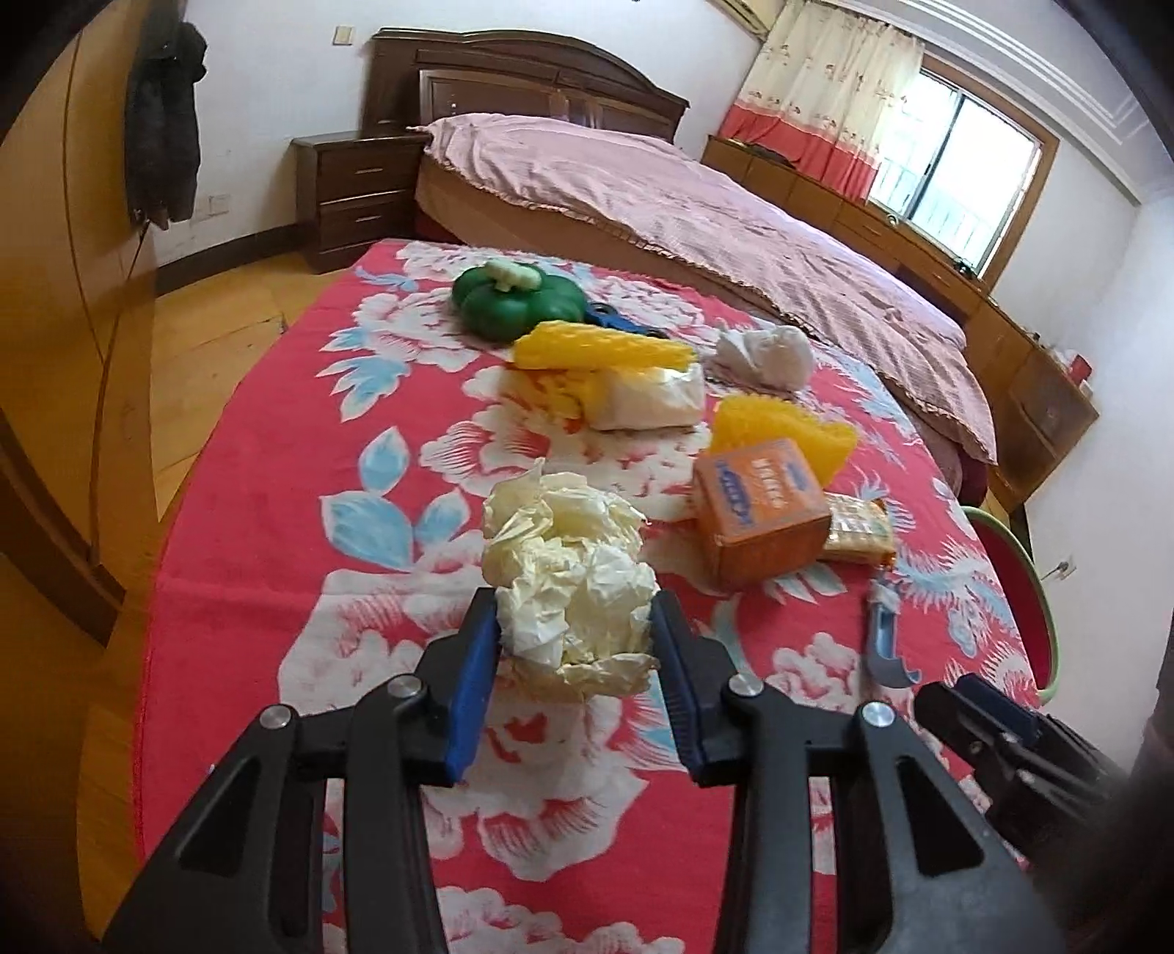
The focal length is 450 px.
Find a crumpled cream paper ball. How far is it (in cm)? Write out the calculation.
Position in the image: (569, 580)
Opposite edges: (496, 597), (647, 564)
Apparent size = sqrt((647 - 496)**2 + (597 - 564)**2) = 155 px
Actual size ~ 4.2 cm
Depth = focal length * actual size / apparent size = 450 * 4.2 / 155 = 12.2 cm
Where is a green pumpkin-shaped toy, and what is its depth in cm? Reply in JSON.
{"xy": [507, 298], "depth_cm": 26.6}
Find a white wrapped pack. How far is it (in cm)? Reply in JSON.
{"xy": [646, 393], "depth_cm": 23.3}
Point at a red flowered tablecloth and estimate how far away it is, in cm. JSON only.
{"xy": [243, 514], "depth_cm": 15.4}
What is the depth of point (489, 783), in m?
0.12
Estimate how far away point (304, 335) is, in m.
0.24
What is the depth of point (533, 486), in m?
0.13
